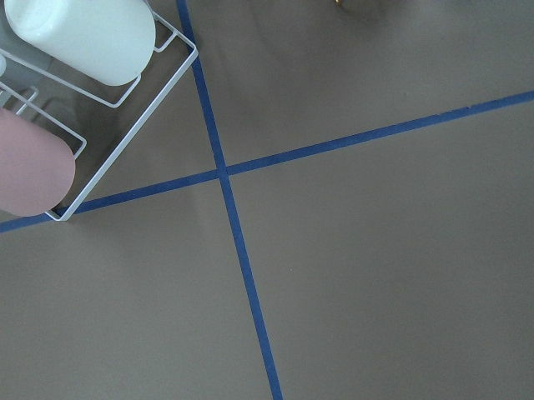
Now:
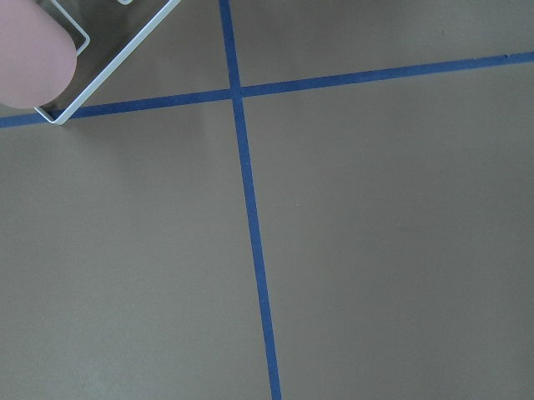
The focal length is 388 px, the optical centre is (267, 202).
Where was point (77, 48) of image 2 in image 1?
[74, 153]
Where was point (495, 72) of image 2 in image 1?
[459, 124]
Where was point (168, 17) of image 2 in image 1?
[155, 113]
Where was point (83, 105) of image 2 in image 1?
[85, 200]
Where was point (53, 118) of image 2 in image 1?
[59, 216]
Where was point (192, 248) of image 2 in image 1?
[196, 322]
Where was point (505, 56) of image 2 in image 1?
[466, 108]
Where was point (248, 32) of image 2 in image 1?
[227, 118]
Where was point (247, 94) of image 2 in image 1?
[232, 172]
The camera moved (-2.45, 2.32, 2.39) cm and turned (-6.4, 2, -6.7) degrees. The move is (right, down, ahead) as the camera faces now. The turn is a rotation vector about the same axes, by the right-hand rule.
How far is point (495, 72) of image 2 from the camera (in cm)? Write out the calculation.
Same point in image 1: (459, 124)
Lens distortion: small
Corrected for the turn = (459, 124) rotated by (6.4, -2, 6.7) degrees = (457, 102)
Shift in x = 457 - 495 = -38 px
Pixels from centre = 457 - 267 = 190 px
Depth = (focal length · move right - pixels from centre · move ahead) / shift = (388 · (-2.45) - 190 · 2.39) / (-38) = (-950.6 - 454.1) / (-38) = -1404.7 / (-38) = 37.0 cm
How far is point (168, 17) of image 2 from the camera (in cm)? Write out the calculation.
Same point in image 1: (155, 113)
Lens distortion: small
Corrected for the turn = (155, 113) rotated by (6.4, -2, 6.7) degrees = (150, 51)
Shift in y = 51 - 17 = 34 px
Pixels from centre = 51 - 202 = -151 px
Depth = (focal length · move down - pixels from centre · move ahead) / shift = (388 · 2.32 - (-151) · 2.39) / 34 = (900.16 - (-360.89)) / 34 = 1261.05 / 34 = 37.1 cm
